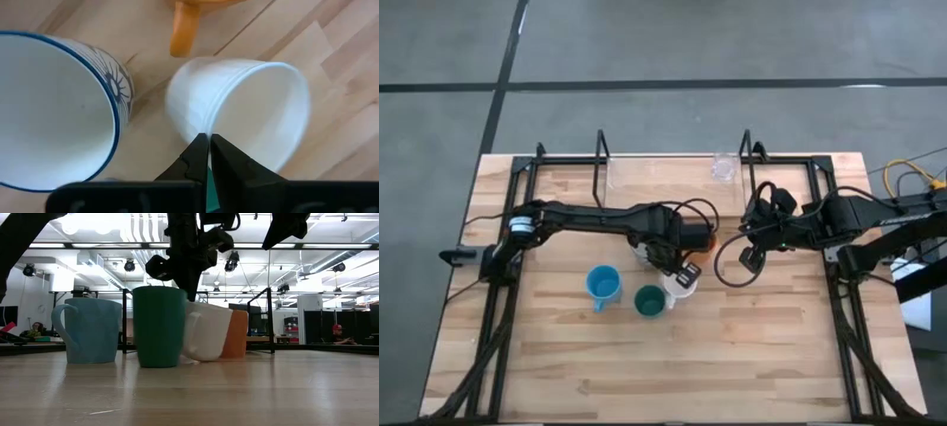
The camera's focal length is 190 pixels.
The distance from the fingertips to the white cup at (243, 106) is 5.9 centimeters.
